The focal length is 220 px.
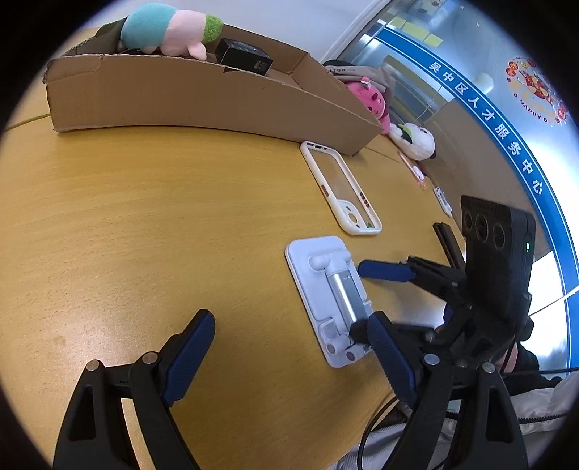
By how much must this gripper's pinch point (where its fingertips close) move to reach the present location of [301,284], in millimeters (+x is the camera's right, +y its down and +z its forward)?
(10, -7, 47)

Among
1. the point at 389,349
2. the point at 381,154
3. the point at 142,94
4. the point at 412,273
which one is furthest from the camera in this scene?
the point at 381,154

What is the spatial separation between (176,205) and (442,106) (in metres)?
0.93

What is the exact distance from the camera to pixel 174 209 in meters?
0.16

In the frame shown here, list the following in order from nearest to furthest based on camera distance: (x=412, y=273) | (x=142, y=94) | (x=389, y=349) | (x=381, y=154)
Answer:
(x=389, y=349)
(x=142, y=94)
(x=412, y=273)
(x=381, y=154)

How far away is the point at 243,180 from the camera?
8.27 inches

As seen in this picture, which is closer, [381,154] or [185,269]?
[185,269]

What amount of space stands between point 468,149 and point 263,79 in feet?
2.54

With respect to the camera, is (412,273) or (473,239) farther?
(412,273)

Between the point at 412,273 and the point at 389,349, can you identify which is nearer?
the point at 389,349

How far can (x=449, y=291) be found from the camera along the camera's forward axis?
0.17 m

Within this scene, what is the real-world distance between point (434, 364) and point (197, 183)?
209 millimetres

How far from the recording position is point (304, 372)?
15.3 centimetres

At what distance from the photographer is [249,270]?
171mm

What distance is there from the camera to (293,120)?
23.7cm

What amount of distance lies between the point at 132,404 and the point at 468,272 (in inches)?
11.69

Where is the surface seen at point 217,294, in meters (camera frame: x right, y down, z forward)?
(-0.051, 0.032, 0.149)

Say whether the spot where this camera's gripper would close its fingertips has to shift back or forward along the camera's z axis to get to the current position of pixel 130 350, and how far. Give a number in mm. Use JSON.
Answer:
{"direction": "back", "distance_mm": 31}

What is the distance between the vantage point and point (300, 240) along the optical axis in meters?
0.20

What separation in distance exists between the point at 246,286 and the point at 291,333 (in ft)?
0.16

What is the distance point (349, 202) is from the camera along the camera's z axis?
0.931 ft

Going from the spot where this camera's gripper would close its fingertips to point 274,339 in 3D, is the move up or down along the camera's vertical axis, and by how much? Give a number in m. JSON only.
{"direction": "down", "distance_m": 0.031}

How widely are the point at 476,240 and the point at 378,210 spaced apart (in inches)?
7.16

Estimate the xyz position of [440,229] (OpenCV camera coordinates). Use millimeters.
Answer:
(356, -48, 433)

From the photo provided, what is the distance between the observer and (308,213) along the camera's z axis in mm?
236

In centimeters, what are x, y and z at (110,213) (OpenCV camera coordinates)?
(-13.6, -2.8, 12.6)

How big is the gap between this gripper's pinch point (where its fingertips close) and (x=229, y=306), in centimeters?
4.7
